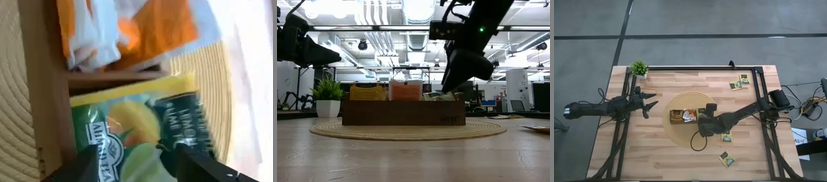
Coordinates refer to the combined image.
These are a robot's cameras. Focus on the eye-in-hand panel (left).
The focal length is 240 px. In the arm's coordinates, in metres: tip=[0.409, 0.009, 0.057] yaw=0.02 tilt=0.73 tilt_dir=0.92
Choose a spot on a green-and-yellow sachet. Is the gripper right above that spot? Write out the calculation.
Green-and-yellow sachet: pixel (139, 156)
Spot straight below the gripper: (133, 158)
Gap right in the picture ≈ 0.003 m
Gap up in the picture ≈ 0.001 m
Picture right, in the arm's axes = (cos(yaw), sin(yaw)) = (cos(0.02), sin(0.02)) = (1.000, 0.020)
Picture up, in the arm's axes = (-sin(yaw), cos(yaw)) = (-0.020, 1.000)
Move = gap right × picture right + gap up × picture up = 0.003 × (1.000, 0.020) + 0.001 × (-0.020, 1.000) = (0.003, 0.001) m
New position = tip + move = (0.409, 0.009) + (0.003, 0.001) = (0.412, 0.010) m
Distance to move = √(0.003² + 0.001²) = 0.003 m
Lined up (within 0.02 m)? 0.003 < 0.02, so yes
